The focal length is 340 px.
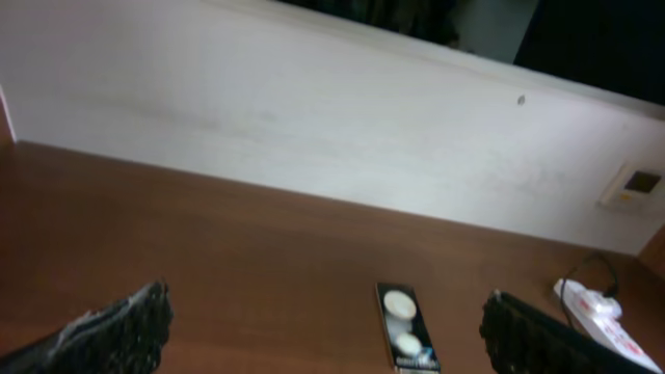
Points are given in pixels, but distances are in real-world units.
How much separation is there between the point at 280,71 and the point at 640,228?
1.06 metres

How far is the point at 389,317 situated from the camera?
0.54 meters

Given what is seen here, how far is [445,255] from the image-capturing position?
736mm

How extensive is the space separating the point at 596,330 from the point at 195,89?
2.937ft

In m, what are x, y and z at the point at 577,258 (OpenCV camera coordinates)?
(0.640, 0.185, 0.877)

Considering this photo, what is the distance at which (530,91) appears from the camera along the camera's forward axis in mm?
728

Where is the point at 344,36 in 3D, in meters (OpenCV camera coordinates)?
(0.021, -0.292, 0.652)

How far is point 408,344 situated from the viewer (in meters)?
0.50

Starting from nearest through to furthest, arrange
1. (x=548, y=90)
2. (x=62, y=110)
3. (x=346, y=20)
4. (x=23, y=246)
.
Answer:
(x=23, y=246) < (x=346, y=20) < (x=62, y=110) < (x=548, y=90)

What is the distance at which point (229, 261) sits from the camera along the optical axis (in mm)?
564

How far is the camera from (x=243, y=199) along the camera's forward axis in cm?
72.7

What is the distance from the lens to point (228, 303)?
1.614 ft

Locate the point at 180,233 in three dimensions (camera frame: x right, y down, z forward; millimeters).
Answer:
(-269, 80, 591)

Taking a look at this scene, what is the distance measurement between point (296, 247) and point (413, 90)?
15.88 inches

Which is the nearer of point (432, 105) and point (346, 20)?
point (346, 20)

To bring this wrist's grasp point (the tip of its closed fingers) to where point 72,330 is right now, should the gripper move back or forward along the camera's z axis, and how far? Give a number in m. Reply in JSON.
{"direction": "back", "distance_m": 0.029}

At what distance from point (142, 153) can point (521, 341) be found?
2.663ft

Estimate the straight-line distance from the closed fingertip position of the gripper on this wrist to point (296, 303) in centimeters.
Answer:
45.6

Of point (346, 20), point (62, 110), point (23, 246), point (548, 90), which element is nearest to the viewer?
point (23, 246)

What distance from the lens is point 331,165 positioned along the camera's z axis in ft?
2.57

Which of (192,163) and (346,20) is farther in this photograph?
(192,163)

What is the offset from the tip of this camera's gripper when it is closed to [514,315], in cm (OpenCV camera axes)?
(4.7, -0.1, -1.0)

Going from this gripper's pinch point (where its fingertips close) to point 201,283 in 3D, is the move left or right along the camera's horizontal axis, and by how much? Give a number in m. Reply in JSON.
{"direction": "left", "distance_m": 0.200}

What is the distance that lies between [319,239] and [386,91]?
13.24 inches

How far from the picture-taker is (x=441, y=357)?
1.640 feet

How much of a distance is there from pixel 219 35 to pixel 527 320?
2.273 ft

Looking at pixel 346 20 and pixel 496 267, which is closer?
pixel 346 20
